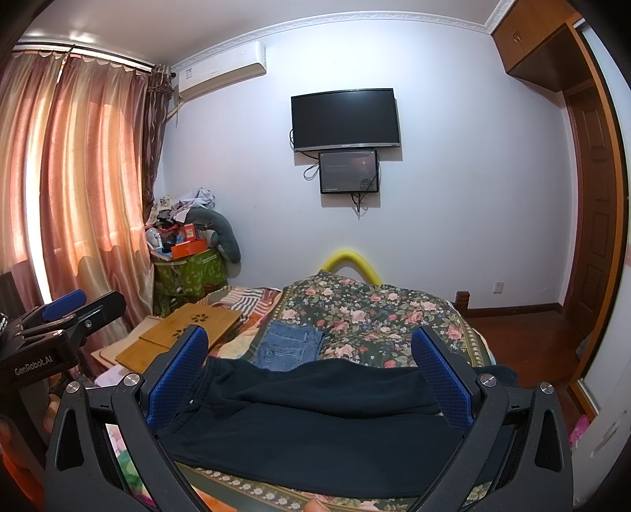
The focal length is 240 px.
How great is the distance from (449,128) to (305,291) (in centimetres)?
149.3

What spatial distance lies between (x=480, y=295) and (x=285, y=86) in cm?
221.6

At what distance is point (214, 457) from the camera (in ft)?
0.936

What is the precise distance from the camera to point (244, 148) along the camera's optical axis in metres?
1.707

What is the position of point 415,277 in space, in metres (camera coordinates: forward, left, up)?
(1.681, -0.783, -0.108)

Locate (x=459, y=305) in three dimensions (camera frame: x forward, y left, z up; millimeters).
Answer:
(1034, -746, -215)

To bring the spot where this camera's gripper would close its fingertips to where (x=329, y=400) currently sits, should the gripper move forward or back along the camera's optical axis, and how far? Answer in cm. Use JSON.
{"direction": "forward", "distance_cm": 28.8}

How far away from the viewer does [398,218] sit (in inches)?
62.85

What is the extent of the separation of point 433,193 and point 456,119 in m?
0.599

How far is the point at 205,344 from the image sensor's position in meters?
0.108

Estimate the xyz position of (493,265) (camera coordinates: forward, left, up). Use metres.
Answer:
(1.493, -1.432, -0.025)

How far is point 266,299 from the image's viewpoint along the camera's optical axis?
1.245m

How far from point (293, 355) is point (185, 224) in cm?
145.3

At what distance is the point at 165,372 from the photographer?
7.6 centimetres

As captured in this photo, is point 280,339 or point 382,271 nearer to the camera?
point 280,339

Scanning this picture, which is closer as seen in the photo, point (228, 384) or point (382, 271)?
point (228, 384)

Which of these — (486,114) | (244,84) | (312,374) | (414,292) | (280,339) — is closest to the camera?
(312,374)

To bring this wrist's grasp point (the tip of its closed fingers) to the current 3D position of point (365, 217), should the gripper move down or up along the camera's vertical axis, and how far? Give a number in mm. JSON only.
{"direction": "up", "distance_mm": 351}

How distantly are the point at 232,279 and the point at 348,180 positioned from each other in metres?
1.258

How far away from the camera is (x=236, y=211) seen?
186.4 cm

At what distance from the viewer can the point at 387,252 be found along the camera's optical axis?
1.683 metres

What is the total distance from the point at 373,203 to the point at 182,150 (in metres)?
1.715

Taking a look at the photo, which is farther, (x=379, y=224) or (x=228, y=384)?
(x=379, y=224)

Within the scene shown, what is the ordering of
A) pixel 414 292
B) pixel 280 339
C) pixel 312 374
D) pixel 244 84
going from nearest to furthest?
pixel 312 374 → pixel 280 339 → pixel 414 292 → pixel 244 84

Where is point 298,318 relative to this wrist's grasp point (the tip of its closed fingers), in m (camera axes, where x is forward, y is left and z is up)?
(0.760, 0.039, -0.169)

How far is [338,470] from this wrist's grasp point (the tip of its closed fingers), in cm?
31.0

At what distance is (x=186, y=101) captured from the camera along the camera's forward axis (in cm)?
169.7
